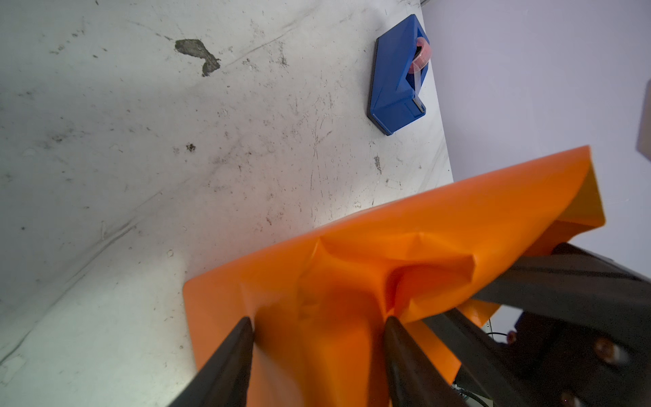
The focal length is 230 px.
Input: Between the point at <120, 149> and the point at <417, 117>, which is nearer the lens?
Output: the point at <120, 149>
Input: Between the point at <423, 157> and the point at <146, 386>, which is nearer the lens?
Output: the point at <146, 386>
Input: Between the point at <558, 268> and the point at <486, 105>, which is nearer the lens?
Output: the point at <558, 268>
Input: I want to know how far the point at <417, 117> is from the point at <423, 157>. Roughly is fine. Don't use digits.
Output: seventeen centimetres
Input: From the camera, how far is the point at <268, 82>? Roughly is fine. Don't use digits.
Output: twenty-three centimetres
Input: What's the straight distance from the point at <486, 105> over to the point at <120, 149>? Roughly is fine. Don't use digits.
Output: seventy centimetres
